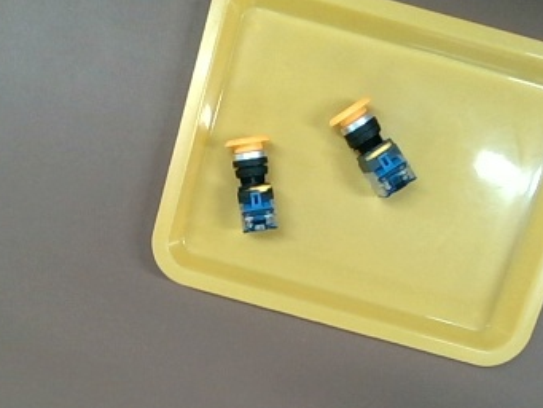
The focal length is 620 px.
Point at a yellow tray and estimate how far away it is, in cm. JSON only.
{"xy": [443, 270], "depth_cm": 54.1}
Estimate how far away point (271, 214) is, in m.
0.51
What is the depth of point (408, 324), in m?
0.54
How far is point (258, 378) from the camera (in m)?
0.57
